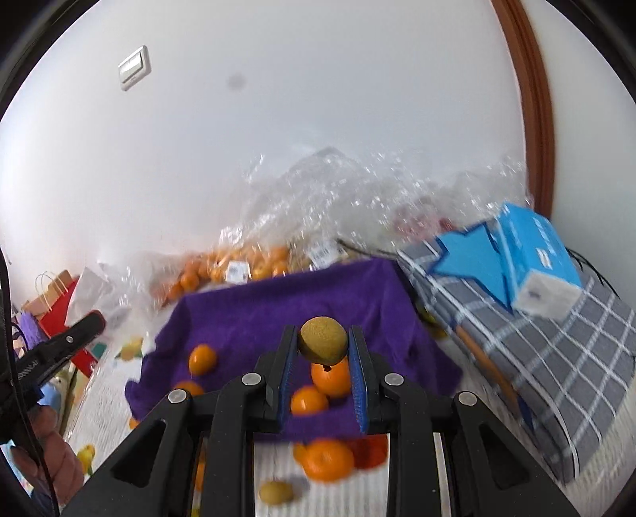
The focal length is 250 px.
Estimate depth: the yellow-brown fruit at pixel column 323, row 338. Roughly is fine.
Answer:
around 4 inches
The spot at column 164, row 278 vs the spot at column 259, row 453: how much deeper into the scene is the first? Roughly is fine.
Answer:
around 9 inches
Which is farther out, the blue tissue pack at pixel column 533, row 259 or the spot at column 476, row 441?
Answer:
the blue tissue pack at pixel column 533, row 259
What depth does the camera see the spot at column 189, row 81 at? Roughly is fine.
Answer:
around 12 inches
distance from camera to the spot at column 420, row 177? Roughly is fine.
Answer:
around 15 inches
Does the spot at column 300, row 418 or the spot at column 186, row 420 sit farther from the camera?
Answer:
the spot at column 300, row 418
